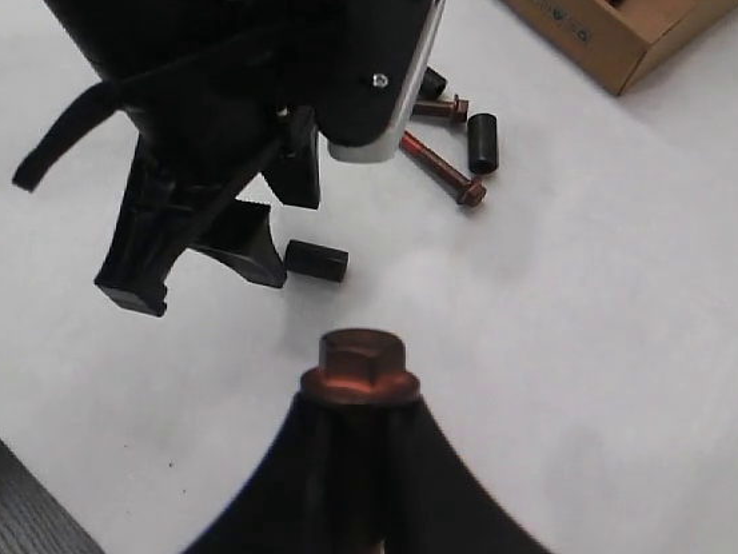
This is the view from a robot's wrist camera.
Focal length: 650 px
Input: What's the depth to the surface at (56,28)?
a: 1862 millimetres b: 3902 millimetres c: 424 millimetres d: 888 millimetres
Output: c
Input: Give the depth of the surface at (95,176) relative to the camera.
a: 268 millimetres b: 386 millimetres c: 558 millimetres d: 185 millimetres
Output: b
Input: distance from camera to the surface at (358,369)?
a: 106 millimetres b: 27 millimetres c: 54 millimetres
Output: a
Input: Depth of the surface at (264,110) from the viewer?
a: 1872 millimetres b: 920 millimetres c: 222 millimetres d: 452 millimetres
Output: c
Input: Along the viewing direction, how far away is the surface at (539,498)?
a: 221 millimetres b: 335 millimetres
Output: b
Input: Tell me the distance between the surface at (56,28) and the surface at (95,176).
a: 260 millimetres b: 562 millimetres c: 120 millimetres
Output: c
